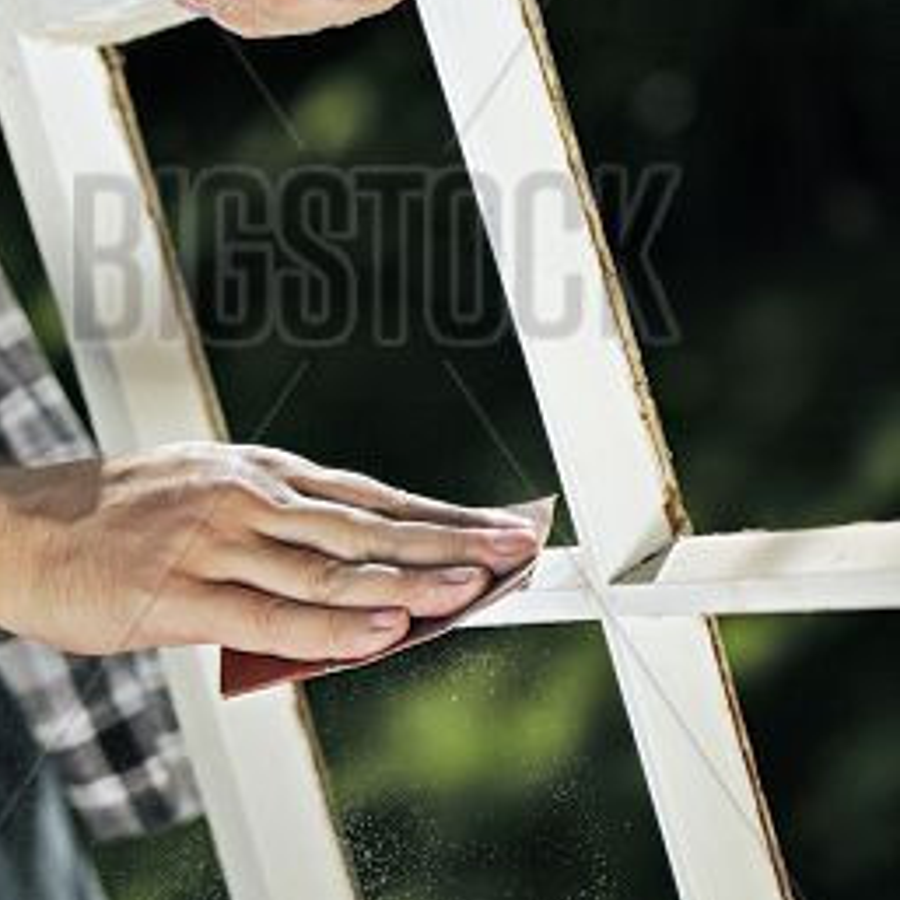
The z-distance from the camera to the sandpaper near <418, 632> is 122 centimeters.
